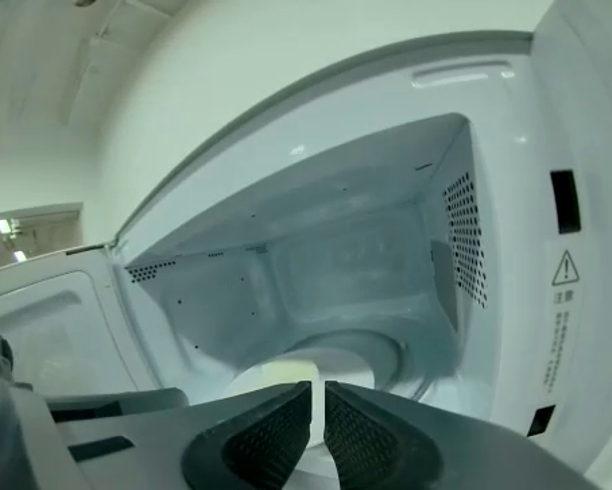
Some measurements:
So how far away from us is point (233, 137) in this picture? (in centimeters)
roughly 9.5 centimeters
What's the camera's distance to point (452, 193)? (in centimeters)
roughly 10.3 centimeters
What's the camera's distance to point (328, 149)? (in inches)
roughly 3.0 inches
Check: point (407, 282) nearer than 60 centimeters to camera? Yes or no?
yes
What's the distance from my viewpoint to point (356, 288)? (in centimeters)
roughly 34.9 centimeters
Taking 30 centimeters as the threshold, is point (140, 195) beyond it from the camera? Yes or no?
no
